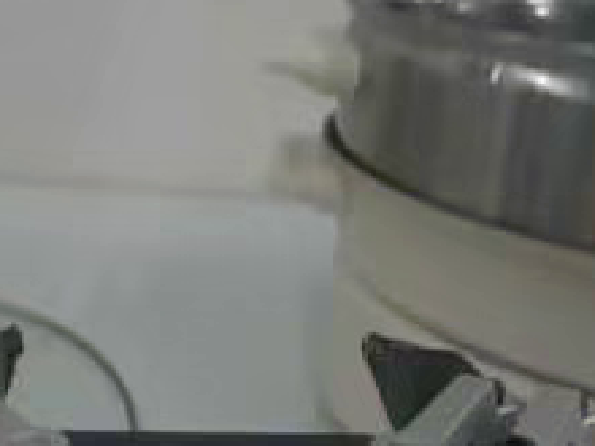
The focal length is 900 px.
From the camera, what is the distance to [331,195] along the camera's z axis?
0.423 meters

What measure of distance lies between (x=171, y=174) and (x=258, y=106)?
0.300 ft

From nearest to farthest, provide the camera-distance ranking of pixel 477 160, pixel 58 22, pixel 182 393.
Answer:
pixel 477 160
pixel 182 393
pixel 58 22

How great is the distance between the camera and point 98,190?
2.426ft

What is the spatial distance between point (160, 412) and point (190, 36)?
343mm

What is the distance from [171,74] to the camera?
0.714m

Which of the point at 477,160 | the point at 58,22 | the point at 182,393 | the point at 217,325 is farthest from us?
the point at 58,22

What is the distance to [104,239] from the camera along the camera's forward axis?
2.138 feet

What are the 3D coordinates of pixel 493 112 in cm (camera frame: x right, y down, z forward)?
(7.2, -4.2, 34.5)

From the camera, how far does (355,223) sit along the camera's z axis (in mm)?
414

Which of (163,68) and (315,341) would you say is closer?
(315,341)

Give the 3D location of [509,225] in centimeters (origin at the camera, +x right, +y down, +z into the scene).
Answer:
(7.7, 0.0, 34.8)

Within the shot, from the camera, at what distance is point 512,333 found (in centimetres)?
36.1

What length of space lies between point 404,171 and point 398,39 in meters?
0.055

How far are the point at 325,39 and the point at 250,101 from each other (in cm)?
31.4

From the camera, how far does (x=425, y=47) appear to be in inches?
14.26

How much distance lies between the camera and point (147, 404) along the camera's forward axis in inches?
18.65

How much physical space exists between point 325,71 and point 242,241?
0.920 ft

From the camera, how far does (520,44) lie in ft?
1.099

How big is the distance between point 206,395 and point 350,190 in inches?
6.05

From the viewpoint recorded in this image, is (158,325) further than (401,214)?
Yes

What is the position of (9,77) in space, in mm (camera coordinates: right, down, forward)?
(-237, -119, 703)

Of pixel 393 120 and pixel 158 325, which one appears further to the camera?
pixel 158 325
